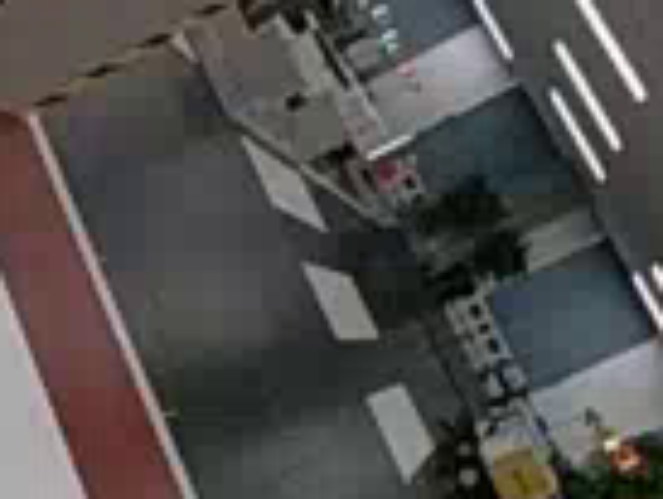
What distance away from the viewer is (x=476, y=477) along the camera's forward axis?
8.96 meters

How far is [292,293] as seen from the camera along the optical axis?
6.16m

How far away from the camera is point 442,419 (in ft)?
31.79

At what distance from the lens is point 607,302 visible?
1341.4 centimetres

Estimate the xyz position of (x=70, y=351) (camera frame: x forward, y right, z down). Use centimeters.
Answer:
(281.2, -71.3, 27.6)

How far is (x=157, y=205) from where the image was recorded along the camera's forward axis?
4.37 meters

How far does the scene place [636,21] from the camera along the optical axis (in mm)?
7741

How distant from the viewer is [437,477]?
7912mm

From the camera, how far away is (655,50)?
760.6 cm

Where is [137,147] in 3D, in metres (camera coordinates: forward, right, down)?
(4.494, -0.849, -0.442)

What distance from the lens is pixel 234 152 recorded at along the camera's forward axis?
6.57m

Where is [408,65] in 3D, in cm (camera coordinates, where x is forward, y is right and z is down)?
(1209.4, 82.4, -209.7)
